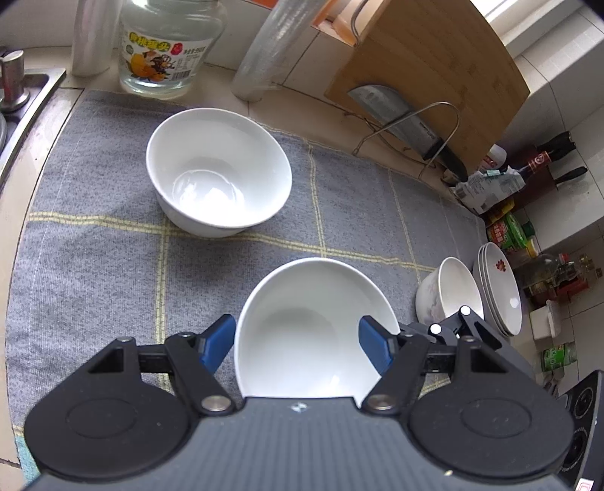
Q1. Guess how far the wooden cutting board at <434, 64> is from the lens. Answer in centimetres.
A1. It's about 28.7 cm away.

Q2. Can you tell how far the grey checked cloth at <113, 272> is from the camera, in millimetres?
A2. Estimated at 166 mm.

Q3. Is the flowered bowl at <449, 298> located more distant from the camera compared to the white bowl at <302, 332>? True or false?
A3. True.

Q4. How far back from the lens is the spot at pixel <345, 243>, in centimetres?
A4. About 29.8 cm from the camera.

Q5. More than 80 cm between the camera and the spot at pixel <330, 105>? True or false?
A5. False.

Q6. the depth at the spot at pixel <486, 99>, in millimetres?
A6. It's about 343 mm away.

